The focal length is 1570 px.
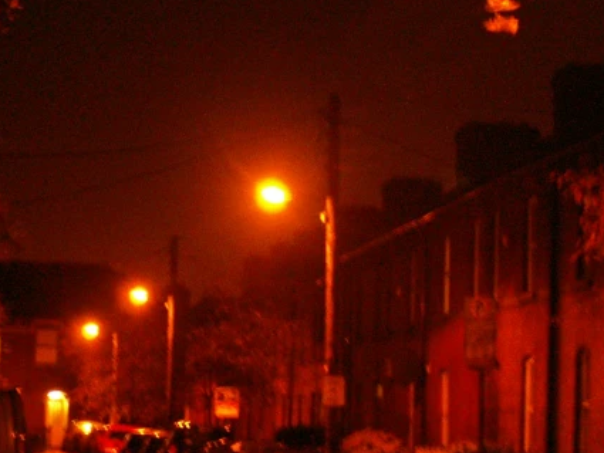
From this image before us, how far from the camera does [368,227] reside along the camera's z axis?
53.9 metres

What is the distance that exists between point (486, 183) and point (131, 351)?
3680 cm

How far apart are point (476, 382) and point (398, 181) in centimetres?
1278

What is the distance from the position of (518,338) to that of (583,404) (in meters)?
3.55

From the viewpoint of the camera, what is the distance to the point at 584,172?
56.5 feet

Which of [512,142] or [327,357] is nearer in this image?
[327,357]

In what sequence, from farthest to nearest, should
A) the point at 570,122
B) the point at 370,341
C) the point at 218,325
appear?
1. the point at 218,325
2. the point at 370,341
3. the point at 570,122

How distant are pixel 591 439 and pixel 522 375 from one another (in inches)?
168

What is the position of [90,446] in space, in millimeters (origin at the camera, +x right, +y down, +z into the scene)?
(-7346, 7650, 55479)

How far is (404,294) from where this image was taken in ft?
138

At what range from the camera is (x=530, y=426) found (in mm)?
30518

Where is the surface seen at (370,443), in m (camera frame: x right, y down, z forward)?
(1.51, 4.80, 34.87)

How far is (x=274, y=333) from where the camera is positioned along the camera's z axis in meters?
51.8

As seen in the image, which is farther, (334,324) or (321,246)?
(321,246)

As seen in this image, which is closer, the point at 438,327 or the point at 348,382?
the point at 438,327

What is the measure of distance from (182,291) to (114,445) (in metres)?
28.8

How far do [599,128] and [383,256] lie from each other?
17.5 meters

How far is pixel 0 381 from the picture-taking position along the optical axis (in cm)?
2344

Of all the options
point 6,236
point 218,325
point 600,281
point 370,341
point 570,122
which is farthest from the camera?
point 218,325

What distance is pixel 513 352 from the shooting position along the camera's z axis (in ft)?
104

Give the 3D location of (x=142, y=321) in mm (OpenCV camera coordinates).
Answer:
(-6851, 4098, 68515)

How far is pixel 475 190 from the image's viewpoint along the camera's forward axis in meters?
34.1

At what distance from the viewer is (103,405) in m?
76.7
